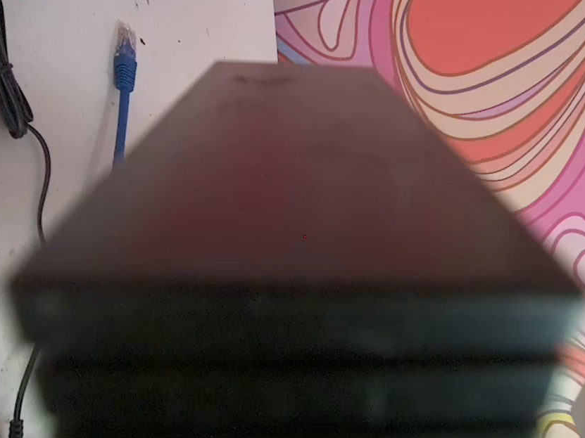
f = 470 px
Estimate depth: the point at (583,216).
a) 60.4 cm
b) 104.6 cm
a)
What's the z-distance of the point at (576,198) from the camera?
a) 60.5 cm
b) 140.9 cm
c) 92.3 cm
a)
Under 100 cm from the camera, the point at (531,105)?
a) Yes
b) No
a)
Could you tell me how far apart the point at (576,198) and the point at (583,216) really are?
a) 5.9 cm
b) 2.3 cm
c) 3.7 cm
b)
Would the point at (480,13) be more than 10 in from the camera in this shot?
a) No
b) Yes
b)
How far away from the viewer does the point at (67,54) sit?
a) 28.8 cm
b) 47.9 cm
a)
